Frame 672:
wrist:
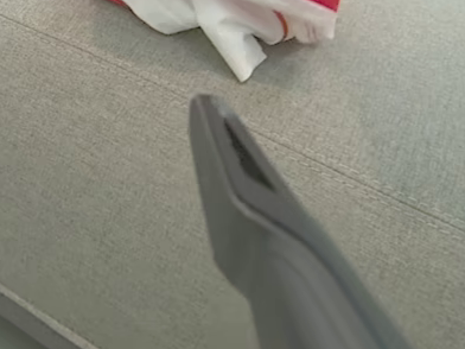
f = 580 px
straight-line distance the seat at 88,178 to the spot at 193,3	5.1 inches
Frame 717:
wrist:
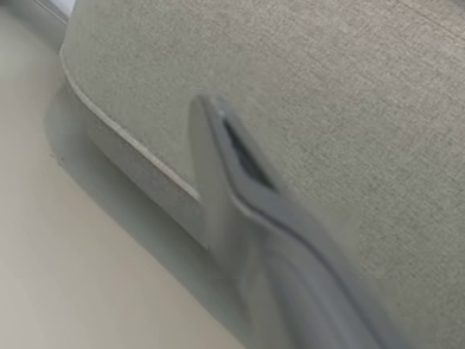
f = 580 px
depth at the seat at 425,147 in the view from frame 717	15.5 inches
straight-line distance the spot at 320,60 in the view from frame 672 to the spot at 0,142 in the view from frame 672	8.5 inches
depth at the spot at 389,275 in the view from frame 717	17.5 inches
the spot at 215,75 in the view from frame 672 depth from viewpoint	14.4 inches
